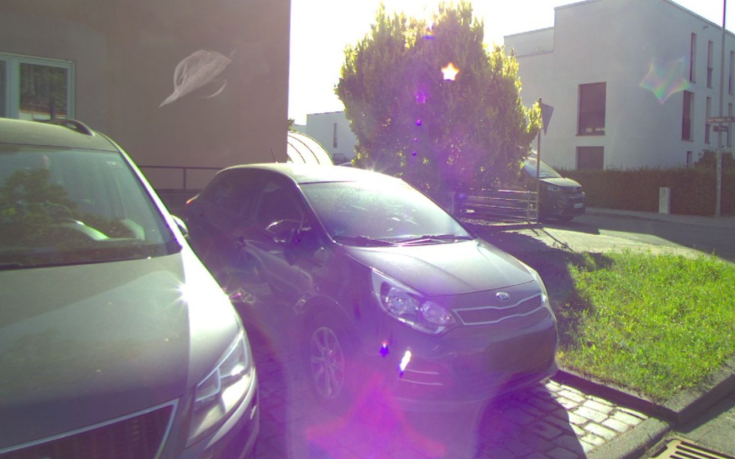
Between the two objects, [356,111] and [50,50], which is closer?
[50,50]

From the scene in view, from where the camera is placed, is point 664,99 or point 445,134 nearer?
point 445,134

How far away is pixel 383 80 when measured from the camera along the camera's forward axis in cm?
1136

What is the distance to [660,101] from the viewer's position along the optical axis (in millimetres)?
24072

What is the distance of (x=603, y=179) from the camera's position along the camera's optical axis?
21.7m

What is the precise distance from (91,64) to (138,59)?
2.64ft

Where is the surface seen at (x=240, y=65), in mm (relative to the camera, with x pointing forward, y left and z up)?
(11910, 2662, 3331)

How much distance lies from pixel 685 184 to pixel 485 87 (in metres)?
11.0

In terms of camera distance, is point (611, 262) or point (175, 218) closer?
point (175, 218)

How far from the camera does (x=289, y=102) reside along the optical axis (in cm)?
1265

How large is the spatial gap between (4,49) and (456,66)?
26.0 ft

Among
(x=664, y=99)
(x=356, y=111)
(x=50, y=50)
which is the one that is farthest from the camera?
(x=664, y=99)

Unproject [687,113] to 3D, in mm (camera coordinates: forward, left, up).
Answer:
(26028, -15494, 5378)

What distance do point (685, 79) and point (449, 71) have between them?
65.4ft

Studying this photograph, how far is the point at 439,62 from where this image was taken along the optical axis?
36.9ft

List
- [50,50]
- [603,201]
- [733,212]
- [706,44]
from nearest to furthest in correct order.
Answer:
[50,50] < [733,212] < [603,201] < [706,44]

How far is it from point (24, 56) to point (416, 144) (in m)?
6.96

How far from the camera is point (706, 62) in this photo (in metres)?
27.0

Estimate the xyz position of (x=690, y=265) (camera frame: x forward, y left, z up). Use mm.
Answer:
(7972, -4700, -498)

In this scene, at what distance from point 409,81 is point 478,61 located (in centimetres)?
153

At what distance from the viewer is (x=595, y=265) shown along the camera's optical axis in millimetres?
8116

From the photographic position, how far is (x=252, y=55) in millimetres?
12024

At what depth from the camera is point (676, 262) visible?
25.5 ft
